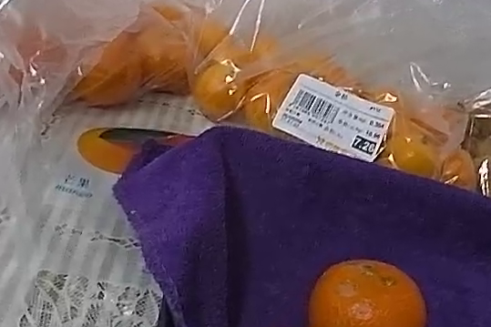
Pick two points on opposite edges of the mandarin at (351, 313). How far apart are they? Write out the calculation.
True size: about 4.1 cm
Endpoints: (307, 311), (427, 319)
Apparent size = sqrt((427 - 307)^2 + (319 - 311)^2) = 120 px
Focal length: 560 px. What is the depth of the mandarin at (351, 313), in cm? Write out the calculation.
Depth = focal length * true size / apparent size = 560 * 4.1 / 120 = 19.1 cm
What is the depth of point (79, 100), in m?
0.27
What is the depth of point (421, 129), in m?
0.29
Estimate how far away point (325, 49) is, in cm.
30.6
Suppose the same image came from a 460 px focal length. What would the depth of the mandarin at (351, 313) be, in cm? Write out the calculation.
Depth = focal length * true size / apparent size = 460 * 4.1 / 120 = 15.7 cm
